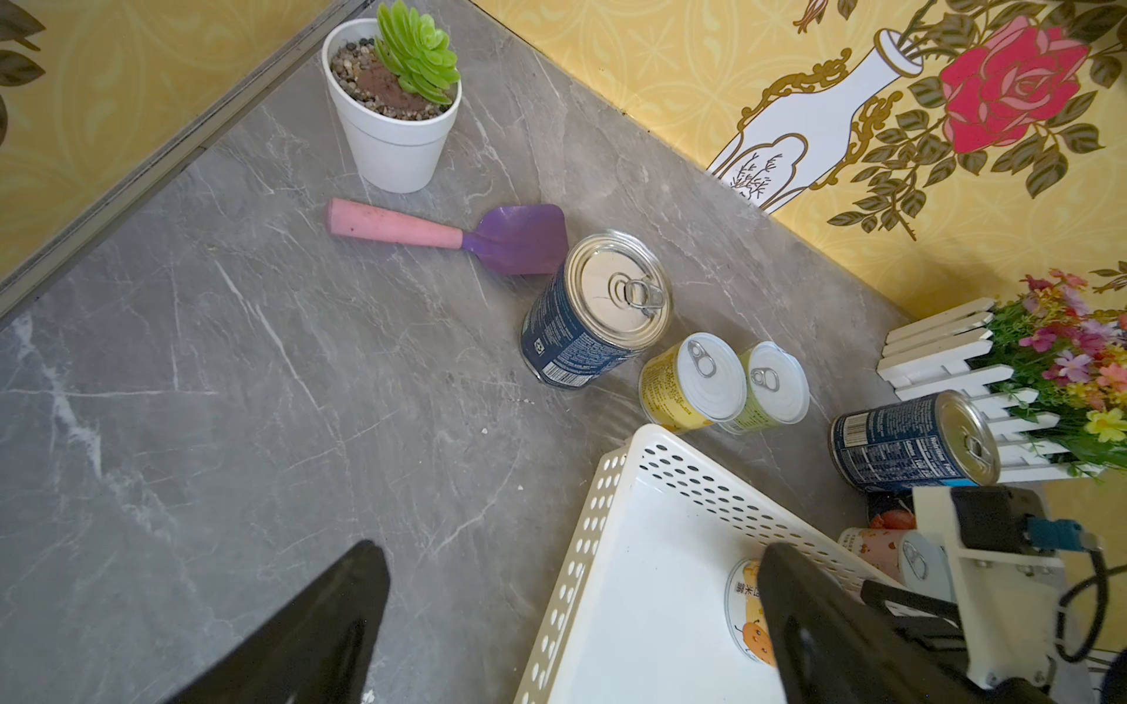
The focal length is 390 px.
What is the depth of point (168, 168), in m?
0.326
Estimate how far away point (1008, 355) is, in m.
0.449
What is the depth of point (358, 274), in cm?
31.4
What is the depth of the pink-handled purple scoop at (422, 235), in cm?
32.7
